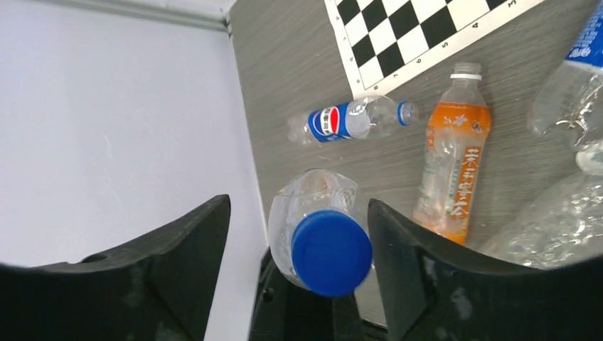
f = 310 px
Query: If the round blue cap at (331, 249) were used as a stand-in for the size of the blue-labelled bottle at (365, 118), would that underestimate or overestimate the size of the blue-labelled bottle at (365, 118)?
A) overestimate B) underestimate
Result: B
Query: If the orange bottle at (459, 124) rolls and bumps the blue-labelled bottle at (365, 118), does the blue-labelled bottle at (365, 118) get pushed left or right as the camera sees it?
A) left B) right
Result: A
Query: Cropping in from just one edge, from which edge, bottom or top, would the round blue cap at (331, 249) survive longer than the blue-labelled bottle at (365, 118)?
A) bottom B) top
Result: B
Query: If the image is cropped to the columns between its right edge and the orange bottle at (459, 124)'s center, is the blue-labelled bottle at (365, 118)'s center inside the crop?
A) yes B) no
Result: B
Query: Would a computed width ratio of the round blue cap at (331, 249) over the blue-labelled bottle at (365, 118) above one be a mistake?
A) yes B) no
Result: A
